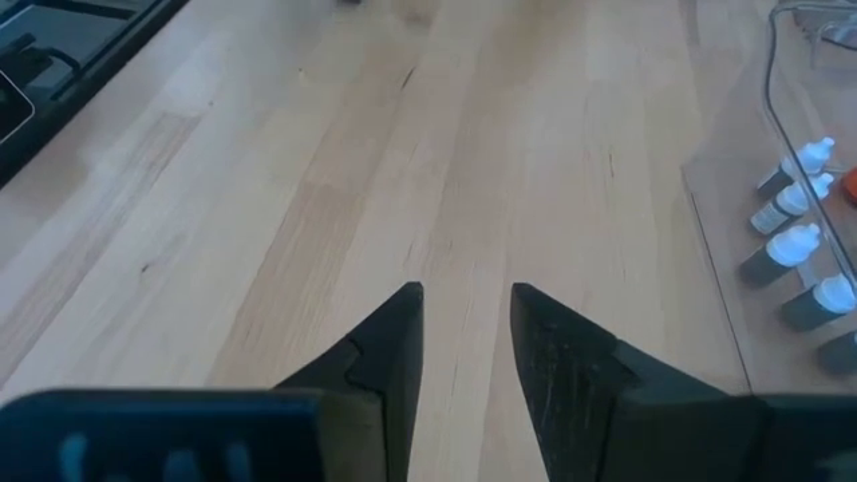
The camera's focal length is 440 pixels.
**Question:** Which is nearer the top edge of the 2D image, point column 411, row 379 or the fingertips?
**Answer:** The fingertips

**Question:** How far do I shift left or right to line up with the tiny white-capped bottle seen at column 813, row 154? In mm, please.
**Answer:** 222 millimeters to the right

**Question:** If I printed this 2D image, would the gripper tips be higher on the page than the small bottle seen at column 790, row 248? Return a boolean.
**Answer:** False

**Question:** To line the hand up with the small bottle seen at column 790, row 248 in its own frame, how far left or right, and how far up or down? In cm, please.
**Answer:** 18.4 centimeters to the right, 2.9 centimeters down

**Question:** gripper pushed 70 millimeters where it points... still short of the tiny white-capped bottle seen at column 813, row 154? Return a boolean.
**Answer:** True

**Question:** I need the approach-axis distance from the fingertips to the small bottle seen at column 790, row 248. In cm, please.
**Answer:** 12.0 centimeters

